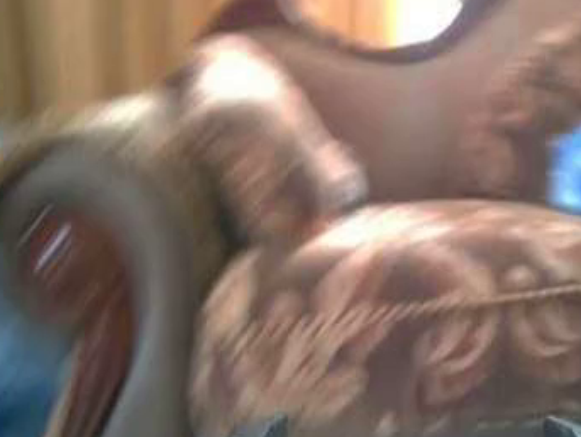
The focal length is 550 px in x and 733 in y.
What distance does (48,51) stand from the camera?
2379 millimetres

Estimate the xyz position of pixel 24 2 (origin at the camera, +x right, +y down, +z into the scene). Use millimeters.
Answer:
(-996, -617, 2350)

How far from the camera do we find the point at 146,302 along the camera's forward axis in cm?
88.2

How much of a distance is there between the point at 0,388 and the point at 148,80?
4.518 ft

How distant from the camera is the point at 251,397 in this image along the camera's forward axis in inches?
32.76

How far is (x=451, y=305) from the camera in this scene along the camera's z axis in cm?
83.8

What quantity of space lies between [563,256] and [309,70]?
0.975 metres

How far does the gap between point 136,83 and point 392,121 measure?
45.78 inches

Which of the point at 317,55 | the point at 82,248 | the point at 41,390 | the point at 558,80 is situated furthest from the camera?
the point at 317,55

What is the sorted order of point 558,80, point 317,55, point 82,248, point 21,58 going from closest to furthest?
point 82,248 → point 558,80 → point 317,55 → point 21,58

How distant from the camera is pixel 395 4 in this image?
2.282 metres

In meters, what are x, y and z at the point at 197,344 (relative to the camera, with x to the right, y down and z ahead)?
(-0.138, 0.146, 0.881)

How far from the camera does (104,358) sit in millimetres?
890

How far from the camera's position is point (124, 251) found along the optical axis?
0.870 m

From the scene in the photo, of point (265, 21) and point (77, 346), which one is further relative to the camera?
point (265, 21)

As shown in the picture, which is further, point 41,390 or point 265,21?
point 265,21

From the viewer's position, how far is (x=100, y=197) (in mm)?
862

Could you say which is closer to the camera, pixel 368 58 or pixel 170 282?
pixel 170 282

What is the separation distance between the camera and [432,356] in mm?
834

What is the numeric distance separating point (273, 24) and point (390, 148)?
44.9cm

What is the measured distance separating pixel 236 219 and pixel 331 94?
2.560 ft

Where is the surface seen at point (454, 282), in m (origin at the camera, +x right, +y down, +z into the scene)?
(0.263, 0.076, 0.852)

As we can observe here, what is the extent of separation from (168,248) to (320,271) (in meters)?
0.230
